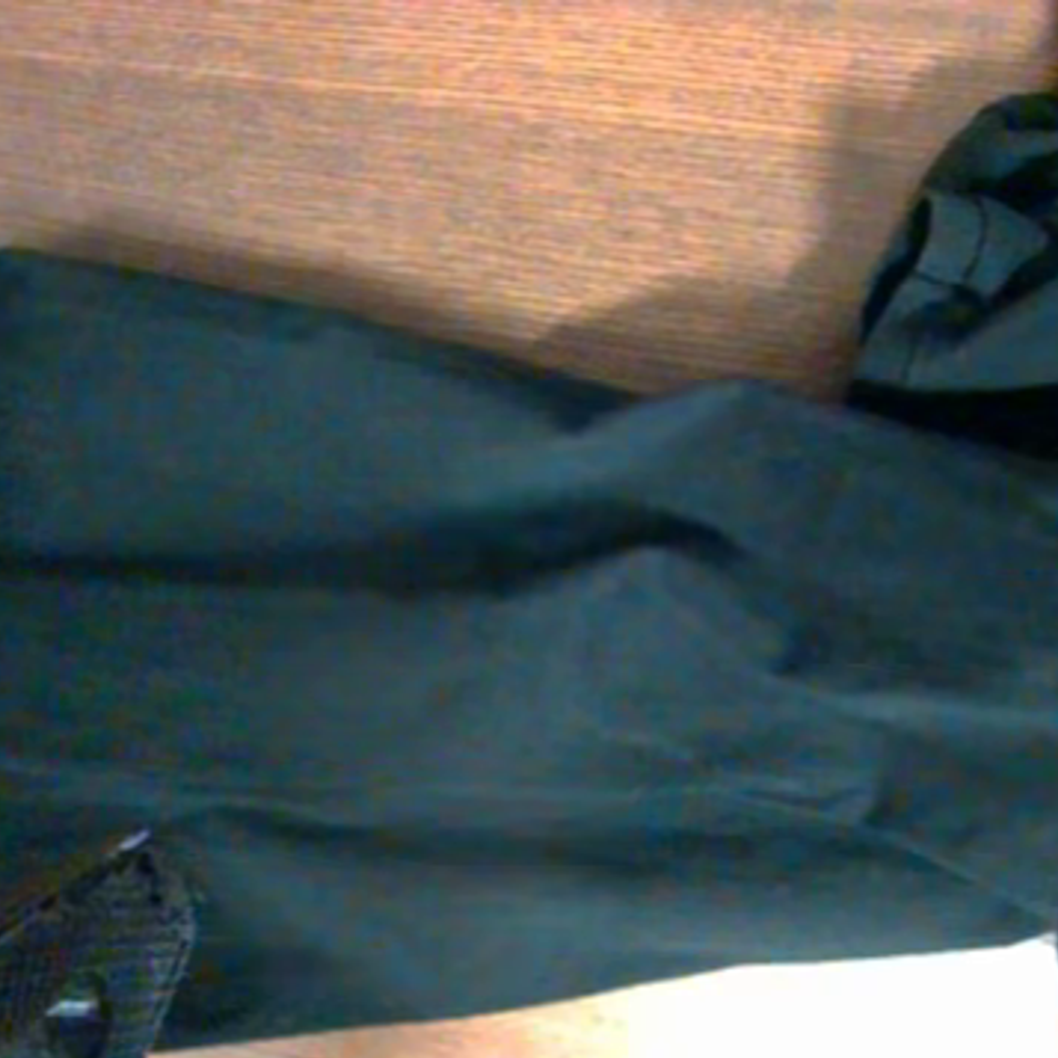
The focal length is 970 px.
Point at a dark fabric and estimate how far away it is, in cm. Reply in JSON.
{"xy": [585, 691], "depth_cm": 30.9}
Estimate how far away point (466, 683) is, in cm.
32.0
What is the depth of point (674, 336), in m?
0.310
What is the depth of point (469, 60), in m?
0.304
